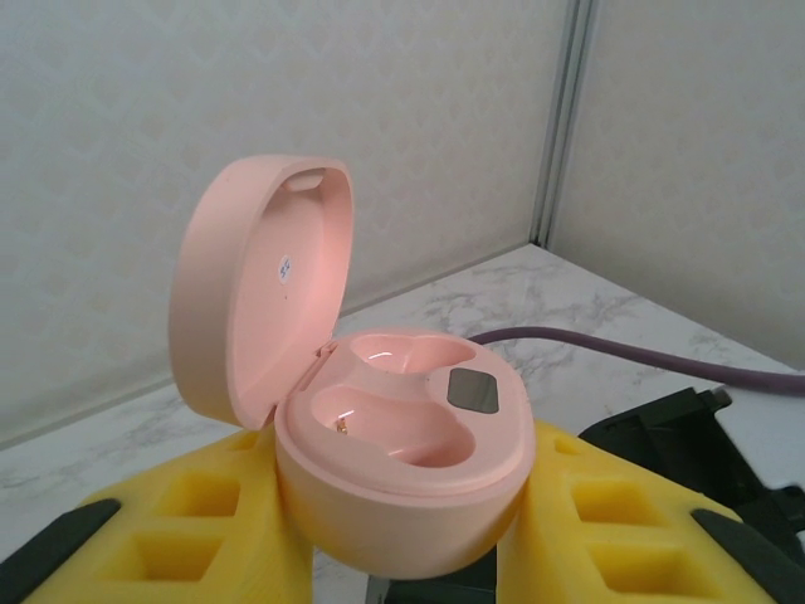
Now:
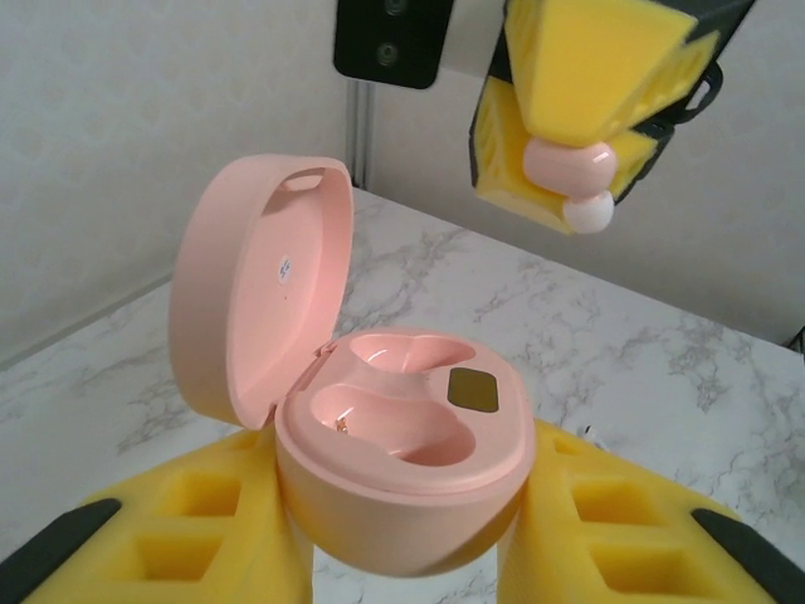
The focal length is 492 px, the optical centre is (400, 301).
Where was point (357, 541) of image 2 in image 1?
on the gripper
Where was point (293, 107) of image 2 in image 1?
[492, 174]
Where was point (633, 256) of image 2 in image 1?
out of view
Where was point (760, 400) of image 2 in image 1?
out of view
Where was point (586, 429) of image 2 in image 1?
hidden
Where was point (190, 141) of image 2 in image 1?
[407, 198]
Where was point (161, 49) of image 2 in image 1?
[399, 129]
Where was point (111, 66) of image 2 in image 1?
[364, 141]
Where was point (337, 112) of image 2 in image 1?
[530, 179]
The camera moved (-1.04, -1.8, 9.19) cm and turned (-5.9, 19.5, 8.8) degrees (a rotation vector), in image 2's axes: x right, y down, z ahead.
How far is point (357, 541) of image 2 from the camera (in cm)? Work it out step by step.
Same point in image 1: it moves with the camera, so can't triangulate
Estimated depth ≈ 6.2 cm
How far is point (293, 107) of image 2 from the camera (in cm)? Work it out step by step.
Same point in image 1: (492, 174)
Lens distortion: small
With the camera's turn undone = (492, 174) rotated by (5.9, -19.5, -8.8) degrees = (298, 118)
Parallax in y = 118 - 107 = 11 px
Pixels from centre = 118 - 301 = -183 px
Depth = (focal length · move down - pixels from centre · move ahead) / parallax = (492 · (-1.8) - (-183) · 9.19) / 11 = (-885.6 - (-1681.77)) / 11 = 796.17 / 11 = 72.4 cm
